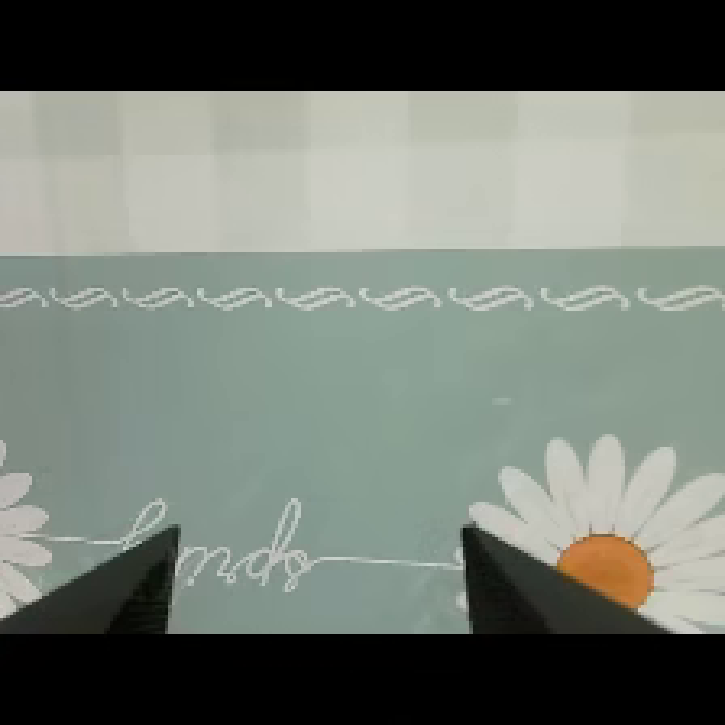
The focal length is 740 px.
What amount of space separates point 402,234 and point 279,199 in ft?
0.173

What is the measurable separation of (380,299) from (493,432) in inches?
2.86

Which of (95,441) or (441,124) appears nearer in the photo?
(441,124)

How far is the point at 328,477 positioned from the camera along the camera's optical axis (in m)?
0.329

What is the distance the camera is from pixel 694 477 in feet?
0.973

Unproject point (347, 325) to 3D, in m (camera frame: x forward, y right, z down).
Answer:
(0.311, 0.014, -0.033)

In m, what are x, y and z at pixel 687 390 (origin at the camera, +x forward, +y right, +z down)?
(0.290, 0.145, -0.006)

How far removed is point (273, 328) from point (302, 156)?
71 mm

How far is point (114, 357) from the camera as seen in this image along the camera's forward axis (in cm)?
33.6

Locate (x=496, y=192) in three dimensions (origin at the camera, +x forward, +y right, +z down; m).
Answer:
(0.288, 0.071, -0.082)

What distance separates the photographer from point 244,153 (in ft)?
0.996

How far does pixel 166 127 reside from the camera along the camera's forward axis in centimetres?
30.7

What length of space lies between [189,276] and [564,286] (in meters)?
0.155

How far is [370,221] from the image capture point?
30.0cm

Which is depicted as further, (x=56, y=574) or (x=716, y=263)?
(x=56, y=574)

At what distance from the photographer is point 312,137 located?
0.973 ft

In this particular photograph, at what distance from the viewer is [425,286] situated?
0.301 meters

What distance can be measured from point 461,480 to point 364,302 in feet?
0.283

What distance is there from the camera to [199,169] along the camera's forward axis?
30.9cm
